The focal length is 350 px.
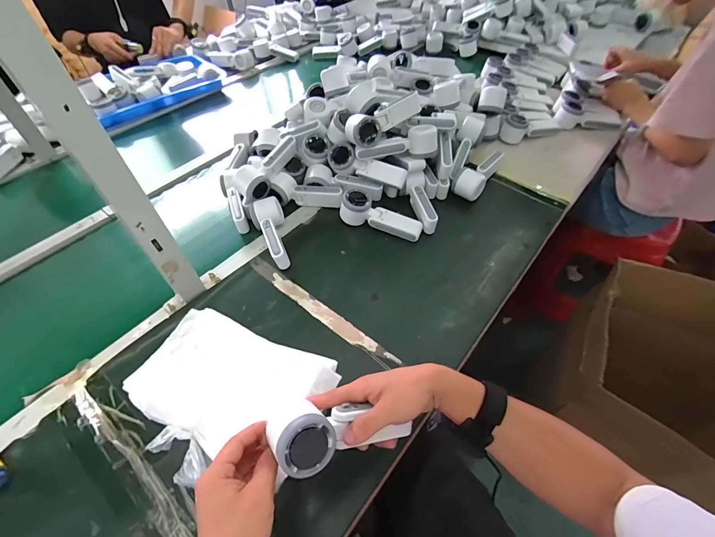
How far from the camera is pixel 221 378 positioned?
0.468m

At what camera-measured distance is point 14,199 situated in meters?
0.900

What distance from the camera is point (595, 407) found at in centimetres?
65.5

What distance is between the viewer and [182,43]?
4.240 feet

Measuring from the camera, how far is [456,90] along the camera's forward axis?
799mm

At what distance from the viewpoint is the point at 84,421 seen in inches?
18.82

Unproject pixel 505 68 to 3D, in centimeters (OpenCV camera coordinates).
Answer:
(43.6, -58.6, 101.8)

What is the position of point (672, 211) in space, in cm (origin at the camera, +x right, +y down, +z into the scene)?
(79.4, -14.3, 87.3)

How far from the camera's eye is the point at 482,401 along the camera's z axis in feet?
1.247

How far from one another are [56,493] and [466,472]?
56.9cm

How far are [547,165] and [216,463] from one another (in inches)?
37.74

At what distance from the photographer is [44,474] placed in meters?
0.443

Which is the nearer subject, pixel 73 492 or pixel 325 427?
pixel 325 427

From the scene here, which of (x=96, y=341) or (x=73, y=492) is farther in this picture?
(x=96, y=341)

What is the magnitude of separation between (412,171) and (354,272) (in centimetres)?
25.6

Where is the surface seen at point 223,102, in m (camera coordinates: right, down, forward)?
(-0.458, -0.568, 1.182)

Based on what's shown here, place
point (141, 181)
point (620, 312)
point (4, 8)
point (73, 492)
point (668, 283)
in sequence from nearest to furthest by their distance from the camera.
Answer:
point (4, 8)
point (73, 492)
point (668, 283)
point (620, 312)
point (141, 181)

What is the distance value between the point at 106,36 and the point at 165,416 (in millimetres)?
1389

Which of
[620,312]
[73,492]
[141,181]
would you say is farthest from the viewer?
[141,181]

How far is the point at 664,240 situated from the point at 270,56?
56.16 inches

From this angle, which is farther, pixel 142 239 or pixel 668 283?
pixel 668 283

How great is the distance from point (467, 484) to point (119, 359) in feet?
1.876

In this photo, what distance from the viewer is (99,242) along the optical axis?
2.317ft
